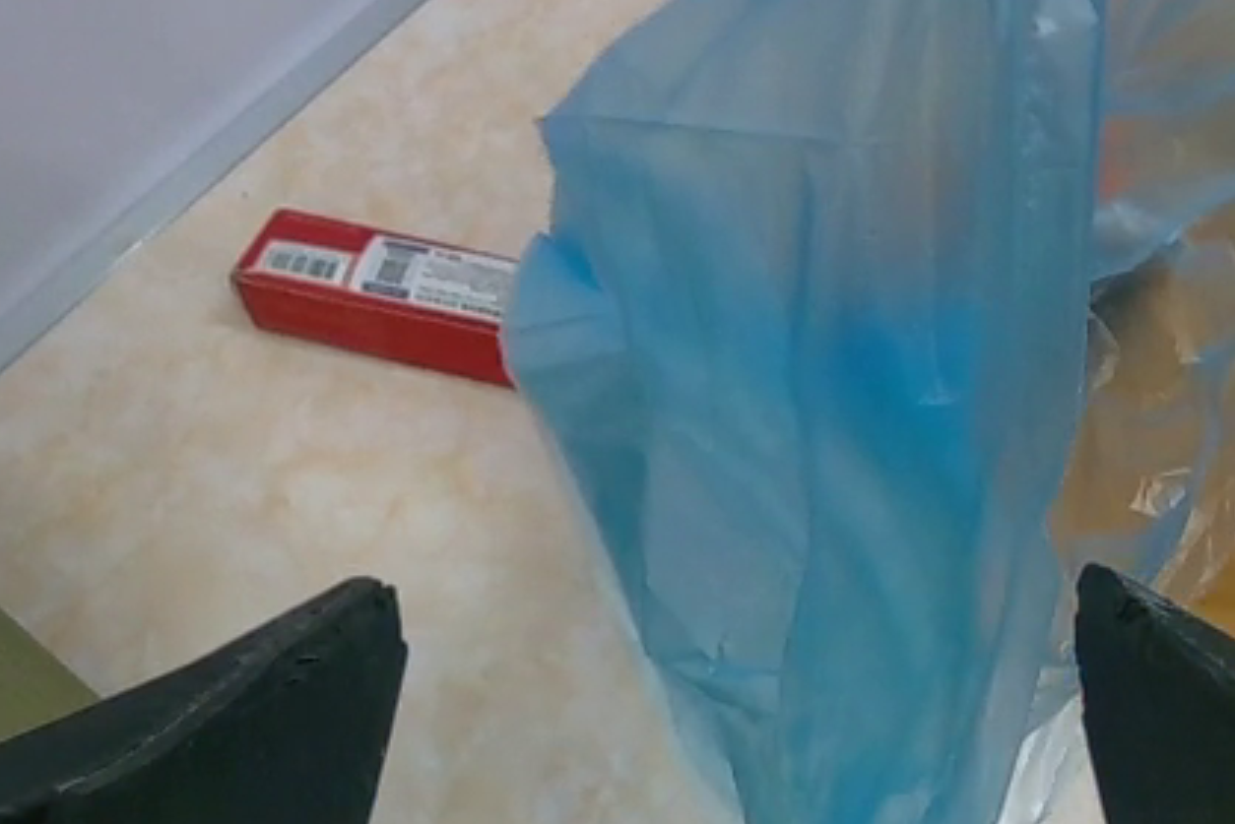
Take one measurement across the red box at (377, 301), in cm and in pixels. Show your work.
Real size ~ 6.0 cm
Opposite edges: (365, 353), (393, 235)
Size in the image = sqrt((393 - 365)**2 + (353 - 235)**2) = 121 px
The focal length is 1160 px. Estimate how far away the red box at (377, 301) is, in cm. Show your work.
Distance from the camera = focal length * real size / size in the image = 1160 * 6.0 / 121 = 57.5 cm
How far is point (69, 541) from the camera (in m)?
0.531
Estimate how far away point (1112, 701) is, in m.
0.133
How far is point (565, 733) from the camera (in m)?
0.507
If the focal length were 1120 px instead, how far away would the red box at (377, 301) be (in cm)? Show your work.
Distance from the camera = focal length * real size / size in the image = 1120 * 6.0 / 121 = 55.5 cm
